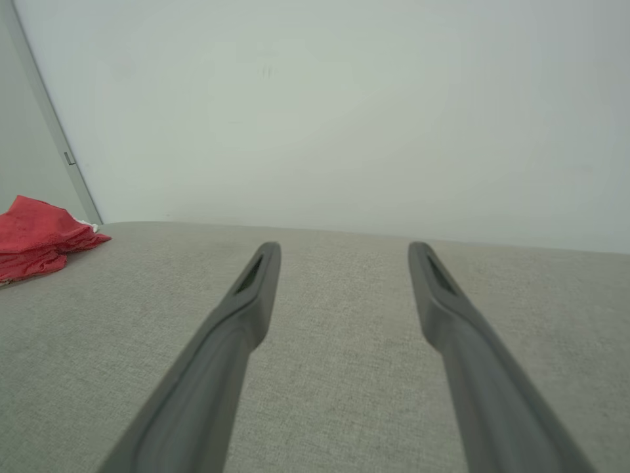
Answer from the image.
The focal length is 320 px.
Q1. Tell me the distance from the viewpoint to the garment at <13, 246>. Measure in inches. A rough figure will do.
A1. Somewhere near 17 in.

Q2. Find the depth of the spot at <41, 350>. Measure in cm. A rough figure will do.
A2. The camera is 33 cm from the spot at <41, 350>.

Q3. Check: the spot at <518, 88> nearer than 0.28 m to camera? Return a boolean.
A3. False

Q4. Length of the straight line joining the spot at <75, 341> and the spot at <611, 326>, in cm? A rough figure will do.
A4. About 51 cm, straight-line.

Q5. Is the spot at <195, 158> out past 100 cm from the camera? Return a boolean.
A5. False

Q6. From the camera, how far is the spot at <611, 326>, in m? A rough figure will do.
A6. I'd say 0.26 m.

